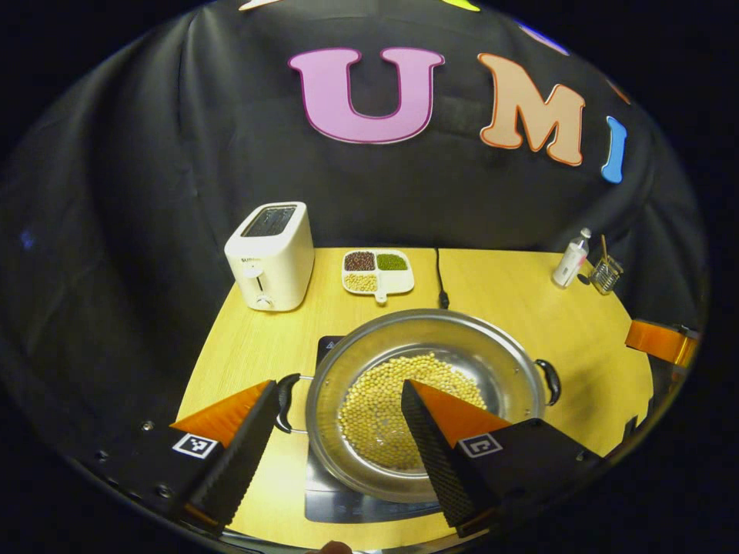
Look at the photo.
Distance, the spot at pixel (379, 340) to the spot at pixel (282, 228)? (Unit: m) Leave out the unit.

0.271

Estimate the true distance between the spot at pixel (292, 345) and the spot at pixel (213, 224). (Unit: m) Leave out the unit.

0.439

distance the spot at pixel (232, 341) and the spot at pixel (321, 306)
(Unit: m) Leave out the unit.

0.185

